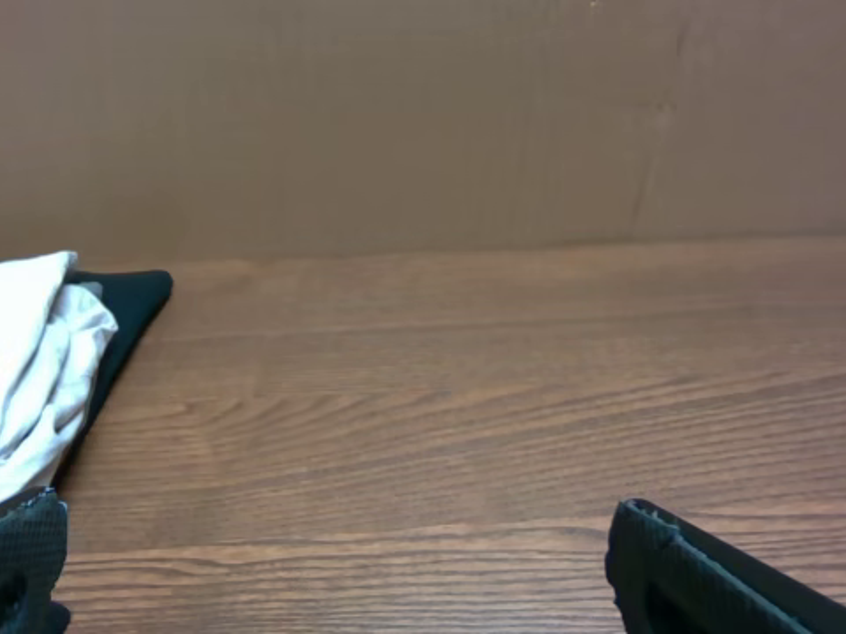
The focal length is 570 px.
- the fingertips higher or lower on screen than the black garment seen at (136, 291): lower
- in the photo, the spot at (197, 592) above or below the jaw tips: below
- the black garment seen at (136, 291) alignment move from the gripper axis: left by 7.1 inches; down by 5.0 inches
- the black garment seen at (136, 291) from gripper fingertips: 17.6 inches
